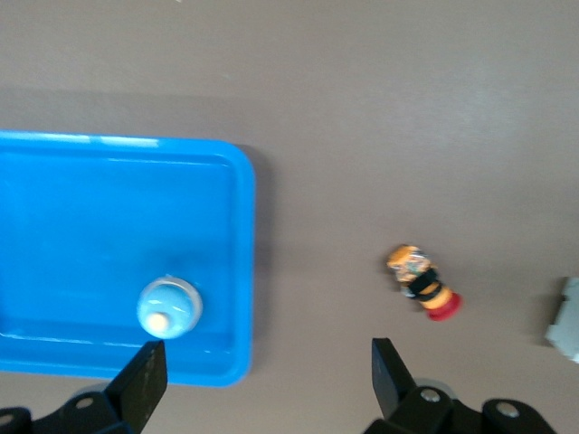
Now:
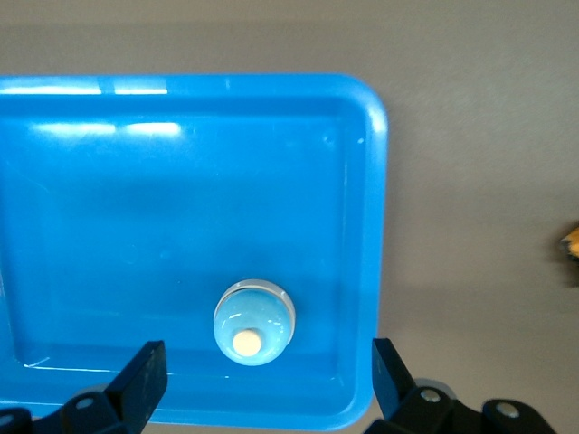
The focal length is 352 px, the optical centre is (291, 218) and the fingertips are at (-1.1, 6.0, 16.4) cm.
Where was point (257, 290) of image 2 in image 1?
[169, 285]
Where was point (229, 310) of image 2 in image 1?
[148, 298]
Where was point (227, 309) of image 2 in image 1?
[147, 297]
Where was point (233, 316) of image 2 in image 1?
[150, 302]
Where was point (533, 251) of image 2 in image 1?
[368, 265]
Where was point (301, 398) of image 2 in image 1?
[202, 364]
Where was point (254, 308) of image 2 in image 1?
[165, 298]
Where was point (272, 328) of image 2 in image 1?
[177, 312]
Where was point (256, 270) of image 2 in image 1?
[171, 270]
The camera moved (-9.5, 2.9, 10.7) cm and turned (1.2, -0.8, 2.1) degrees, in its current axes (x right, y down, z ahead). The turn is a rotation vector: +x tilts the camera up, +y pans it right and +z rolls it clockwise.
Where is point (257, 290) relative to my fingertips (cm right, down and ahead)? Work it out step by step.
Same point in image 1: (169, 285)
Lens distortion: small
With the camera's turn undone = (169, 285) rotated by (-1.2, 0.8, -2.1) degrees = (177, 297)
Shift in x = 177 - 257 = -80 px
Pixels from centre = 177 - 291 = -114 px
Depth = (focal length × move right - pixels from centre × move ahead) / shift = (352 × (-9.5) - (-114) × 10.7) / (-80) = (-3344 - (-1219.8)) / (-80) = -2124.2 / (-80) = 26.6 cm
Right of the camera = (x - centre x) × depth / focal length = (257 - 291) × 26.6 / 352 = -2.6 cm
Down from the camera = (y - centre y) × depth / focal length = (290 - 218) × 26.6 / 352 = 5.4 cm
Offset = (right, down, depth) - fingertips = (-2.6, 5.4, 26.6) - (-1.1, 6.0, 16.4) = (-1.5, -0.6, 10.2) cm
Between the fingers? no
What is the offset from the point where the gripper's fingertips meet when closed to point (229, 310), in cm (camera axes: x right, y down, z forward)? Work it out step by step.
Same point in image 1: (148, 298)
Lens distortion: small
With the camera's turn undone = (148, 298) rotated by (-1.2, 0.8, -2.1) degrees = (156, 310)
Shift in x = 156 - 229 = -73 px
Pixels from centre = 156 - 291 = -135 px
Depth = (focal length × move right - pixels from centre × move ahead) / shift = (352 × (-9.5) - (-135) × 10.7) / (-73) = (-3344 - (-1444.5)) / (-73) = -1899.5 / (-73) = 26.0 cm
Right of the camera = (x - centre x) × depth / focal length = (229 - 291) × 26.0 / 352 = -4.6 cm
Down from the camera = (y - centre y) × depth / focal length = (310 - 218) × 26.0 / 352 = 6.8 cm
Offset = (right, down, depth) - fingertips = (-4.6, 6.8, 26.0) - (-1.1, 6.0, 16.4) = (-3.5, 0.8, 9.6) cm
Between the fingers? no
